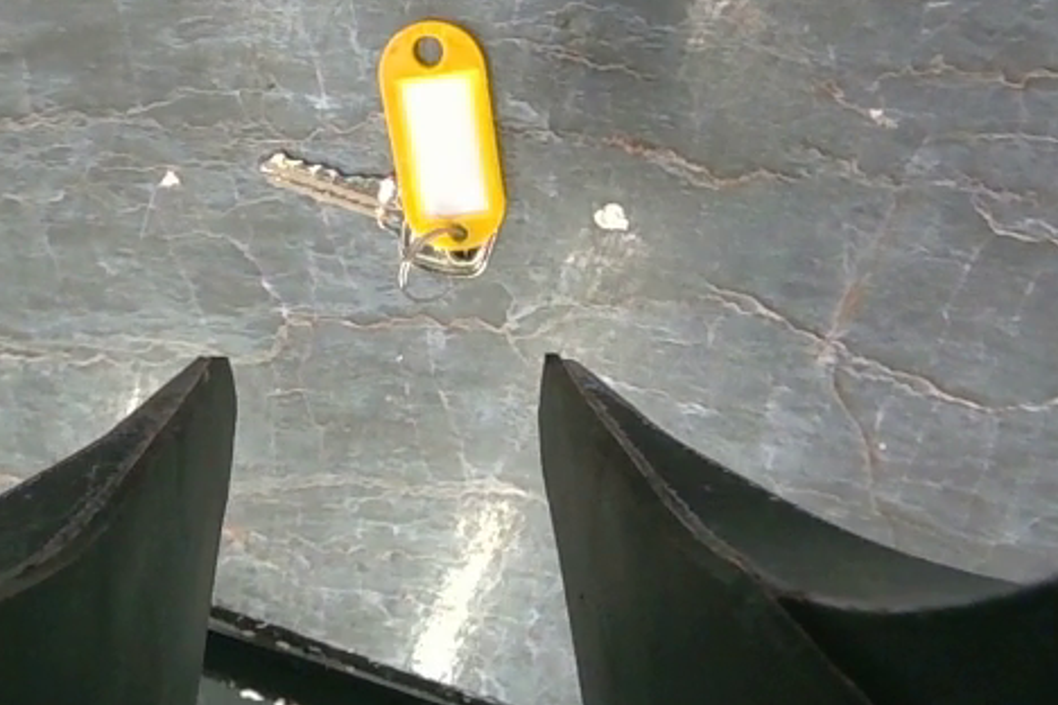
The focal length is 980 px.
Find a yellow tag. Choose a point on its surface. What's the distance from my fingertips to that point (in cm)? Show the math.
Where the fingertips would meet: pixel (384, 382), depth ≈ 14.9 cm
Yellow tag: pixel (432, 73), depth ≈ 19.7 cm
Ahead = object depth - fingertip depth = 19.7 - 14.9 = 4.8 cm
Right of the fingertips ≈ 0.9 cm
Down from the fingertips ≈ -5.7 cm
Total distance = √(ahead² + right² + down²) = √(4.8² + 0.9² + (-5.7)²) = 7.5 cm
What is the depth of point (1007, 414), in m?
0.21
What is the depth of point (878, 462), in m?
0.22
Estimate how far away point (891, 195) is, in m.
0.20
